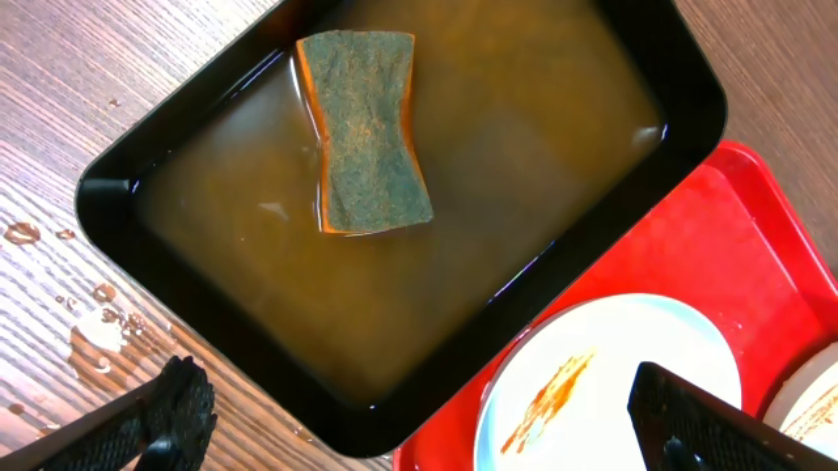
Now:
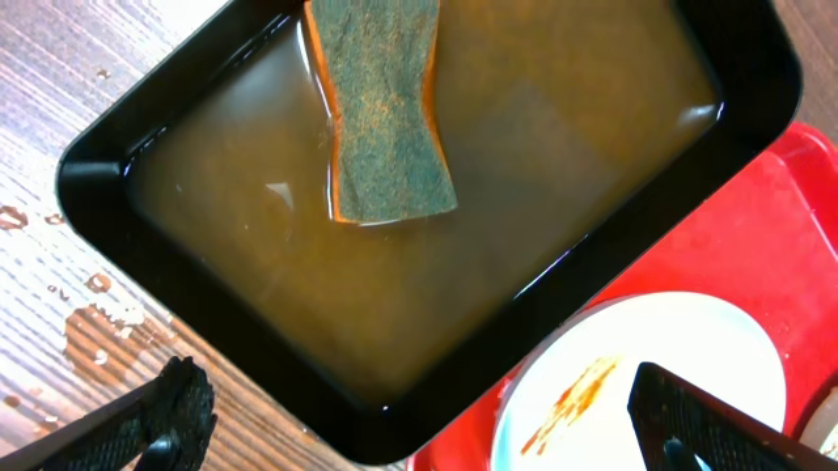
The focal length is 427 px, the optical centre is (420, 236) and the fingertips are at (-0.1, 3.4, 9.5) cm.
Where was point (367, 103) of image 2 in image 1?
[352, 126]
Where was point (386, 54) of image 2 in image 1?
[369, 84]
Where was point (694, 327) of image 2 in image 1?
[655, 327]
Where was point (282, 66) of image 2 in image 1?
[275, 95]
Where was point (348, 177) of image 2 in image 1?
[336, 192]
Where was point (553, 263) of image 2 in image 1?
[524, 268]
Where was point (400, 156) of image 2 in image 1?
[381, 173]
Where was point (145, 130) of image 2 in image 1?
[155, 151]
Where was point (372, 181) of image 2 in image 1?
[357, 195]
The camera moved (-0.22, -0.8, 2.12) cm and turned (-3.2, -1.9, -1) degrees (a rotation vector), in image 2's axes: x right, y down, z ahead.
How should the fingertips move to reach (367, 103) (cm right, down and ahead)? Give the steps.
Match in image 1: (352, 126)
Lens distortion: small
Corrected for the turn = (352, 126) rotated by (3.2, 1.9, 1) degrees = (368, 100)
Disparity in y = 100 - 103 = -3 px, too small to triangulate
Depth ≈ 16.7 cm
Right of the camera = (x - centre x) · depth / focal length = (367 - 420) · 16.7 / 427 = -2.1 cm
Down from the camera = (y - centre y) · depth / focal length = (103 - 236) · 16.7 / 427 = -5.2 cm
Offset = (right, down, depth) - fingertips = (-2.1, -5.2, 16.7) - (-0.1, 3.4, 9.5) = (-2.0, -8.6, 7.2) cm
If I closed now, would that point be between the fingertips? no
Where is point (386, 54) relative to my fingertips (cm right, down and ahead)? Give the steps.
Match in image 1: (369, 84)
Lens distortion: small
Corrected for the turn = (369, 84) rotated by (3.2, 1.9, 1) degrees = (385, 56)
Disparity in y = 56 - 54 = 2 px, too small to triangulate
Depth ≈ 16.4 cm
Right of the camera = (x - centre x) · depth / focal length = (386 - 420) · 16.4 / 427 = -1.3 cm
Down from the camera = (y - centre y) · depth / focal length = (54 - 236) · 16.4 / 427 = -7.0 cm
Offset = (right, down, depth) - fingertips = (-1.3, -7.0, 16.4) - (-0.1, 3.4, 9.5) = (-1.2, -10.4, 6.9) cm
If I closed now, would that point be between the fingertips? no
